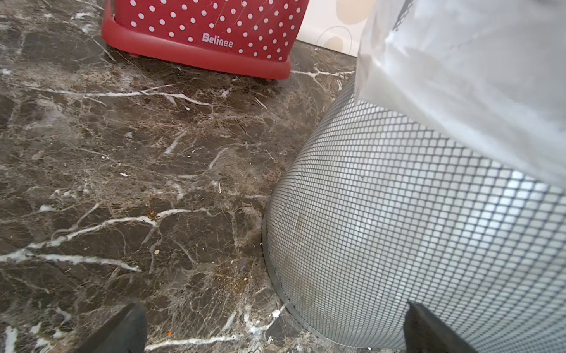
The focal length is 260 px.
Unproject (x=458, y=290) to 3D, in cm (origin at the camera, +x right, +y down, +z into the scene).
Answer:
(9.2, 5.6, 14.0)

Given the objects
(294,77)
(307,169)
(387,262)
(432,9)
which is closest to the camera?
(432,9)

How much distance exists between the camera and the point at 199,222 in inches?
11.21

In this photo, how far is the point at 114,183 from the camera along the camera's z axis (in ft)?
0.87

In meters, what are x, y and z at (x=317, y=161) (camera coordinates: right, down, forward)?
(0.028, -0.011, 0.213)

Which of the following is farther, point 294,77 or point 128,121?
point 294,77

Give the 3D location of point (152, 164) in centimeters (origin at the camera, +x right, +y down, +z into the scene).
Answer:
(-15.0, -1.3, 29.3)

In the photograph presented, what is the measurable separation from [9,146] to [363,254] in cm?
33.2

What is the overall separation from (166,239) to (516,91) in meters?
0.28

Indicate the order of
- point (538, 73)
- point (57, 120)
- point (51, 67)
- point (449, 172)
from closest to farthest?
point (538, 73), point (449, 172), point (57, 120), point (51, 67)

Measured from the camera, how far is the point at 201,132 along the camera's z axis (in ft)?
1.12

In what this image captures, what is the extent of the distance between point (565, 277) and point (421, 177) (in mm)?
63

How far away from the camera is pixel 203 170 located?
1.041ft

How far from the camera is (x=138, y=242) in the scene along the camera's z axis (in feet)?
0.82

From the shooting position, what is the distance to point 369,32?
0.449ft

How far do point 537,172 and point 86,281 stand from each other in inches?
11.70

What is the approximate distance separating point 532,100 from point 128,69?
1.306 ft

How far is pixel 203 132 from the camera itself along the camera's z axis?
1.123 ft

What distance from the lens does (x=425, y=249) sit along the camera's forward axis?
5.75 inches

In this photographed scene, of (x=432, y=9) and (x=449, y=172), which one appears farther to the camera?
(x=449, y=172)

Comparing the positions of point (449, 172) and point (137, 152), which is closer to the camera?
point (449, 172)

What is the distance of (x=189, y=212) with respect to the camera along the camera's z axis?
0.937 ft

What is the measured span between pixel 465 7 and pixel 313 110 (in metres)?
0.38
